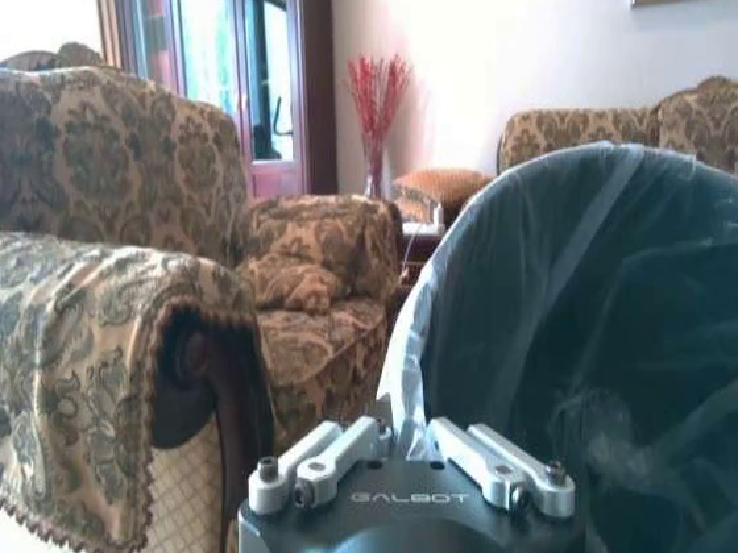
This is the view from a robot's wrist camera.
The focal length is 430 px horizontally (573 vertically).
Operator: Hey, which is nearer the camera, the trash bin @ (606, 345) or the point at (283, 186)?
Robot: trash bin @ (606, 345)
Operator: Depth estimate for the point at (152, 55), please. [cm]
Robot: 301.6
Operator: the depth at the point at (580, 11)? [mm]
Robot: 2336
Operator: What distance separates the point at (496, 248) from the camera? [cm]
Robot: 21.3
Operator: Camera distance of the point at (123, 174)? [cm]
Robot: 118.5
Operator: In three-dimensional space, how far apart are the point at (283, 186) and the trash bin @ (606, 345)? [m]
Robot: 2.585
